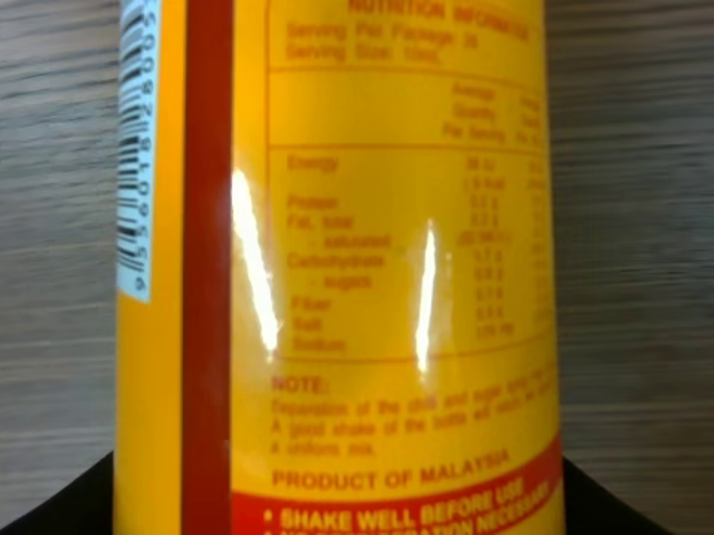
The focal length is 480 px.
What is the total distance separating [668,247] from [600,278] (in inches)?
0.62

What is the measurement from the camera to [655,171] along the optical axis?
0.347ft

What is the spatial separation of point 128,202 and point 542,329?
0.06m

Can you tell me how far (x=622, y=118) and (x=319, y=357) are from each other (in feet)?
0.29

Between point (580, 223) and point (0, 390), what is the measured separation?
0.497ft

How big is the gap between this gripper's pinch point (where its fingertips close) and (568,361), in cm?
6.1

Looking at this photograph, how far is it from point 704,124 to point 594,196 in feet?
0.09

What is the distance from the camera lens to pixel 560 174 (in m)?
0.11

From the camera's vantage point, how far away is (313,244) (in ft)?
0.17

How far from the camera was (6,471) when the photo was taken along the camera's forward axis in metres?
0.13

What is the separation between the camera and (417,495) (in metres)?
0.05

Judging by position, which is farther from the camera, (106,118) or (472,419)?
(106,118)

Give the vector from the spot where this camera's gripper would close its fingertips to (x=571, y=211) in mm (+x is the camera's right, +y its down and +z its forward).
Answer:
(52, -46, 13)

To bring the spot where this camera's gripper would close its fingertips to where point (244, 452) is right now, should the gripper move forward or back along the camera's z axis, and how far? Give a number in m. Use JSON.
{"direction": "back", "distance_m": 0.042}

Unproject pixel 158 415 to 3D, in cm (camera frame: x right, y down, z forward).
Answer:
(-2.4, 1.8, 5.7)

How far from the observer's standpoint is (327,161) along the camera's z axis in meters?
0.05

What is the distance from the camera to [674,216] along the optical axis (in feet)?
0.35

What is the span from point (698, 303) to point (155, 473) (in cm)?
11.7

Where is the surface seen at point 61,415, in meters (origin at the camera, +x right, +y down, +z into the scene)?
(-0.079, 0.040, 0.125)

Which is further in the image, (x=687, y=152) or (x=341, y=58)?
(x=687, y=152)

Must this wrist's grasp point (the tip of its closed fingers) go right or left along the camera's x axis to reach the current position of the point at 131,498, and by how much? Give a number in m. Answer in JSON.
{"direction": "left", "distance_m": 0.023}

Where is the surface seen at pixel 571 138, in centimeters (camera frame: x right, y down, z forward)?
(4.6, -2.7, 10.5)

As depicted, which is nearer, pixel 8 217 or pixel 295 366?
pixel 295 366

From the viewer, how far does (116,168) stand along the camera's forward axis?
10.9cm

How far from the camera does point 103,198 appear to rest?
0.363 ft
